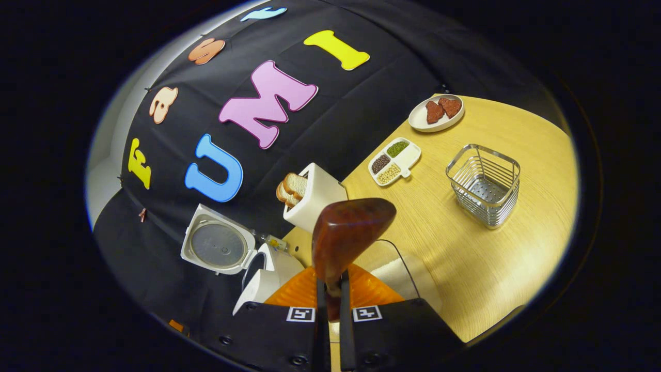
- which one is more distant pixel (442, 95) or pixel (294, 158)
- pixel (294, 158)
- depth from camera for pixel (264, 224)
Roughly is fine.
- approximately 837 millimeters
- Measure the straight-line distance from pixel (442, 95) to pixel (363, 140). Roughly is fine.
- approximately 398 millimeters
- If I drew a straight line from pixel (435, 206) to pixel (298, 153), how long would it be? Roughly is fine.
- approximately 564 millimeters
- What is the distance between the camera and pixel (298, 153)? Roughly is fine.
- approximately 672 millimeters
- What distance is pixel (435, 206) from the camera at? Roughly is fine.
- approximately 278 millimeters
- Would you say pixel (363, 140) sits under 300 millimeters away from the camera? True or false?
- false
- For this image, determine the depth of pixel (366, 208). Roughly is fine.
- approximately 80 millimeters
